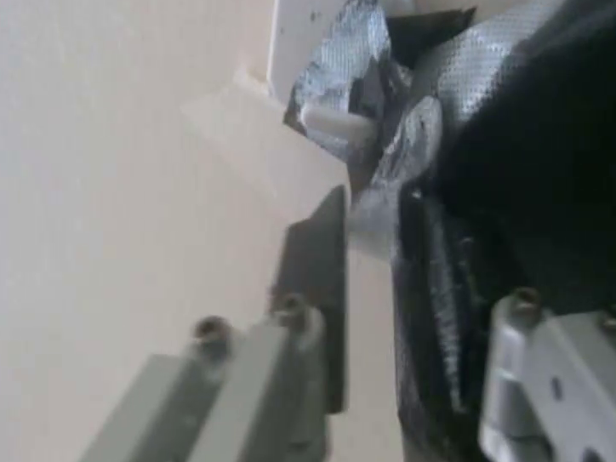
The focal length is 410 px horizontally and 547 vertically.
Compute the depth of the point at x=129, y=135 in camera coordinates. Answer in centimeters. 22.8 cm
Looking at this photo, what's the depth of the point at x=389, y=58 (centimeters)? 11.4 cm
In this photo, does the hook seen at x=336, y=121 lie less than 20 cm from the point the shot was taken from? Yes
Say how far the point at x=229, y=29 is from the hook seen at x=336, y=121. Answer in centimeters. 8.1 cm
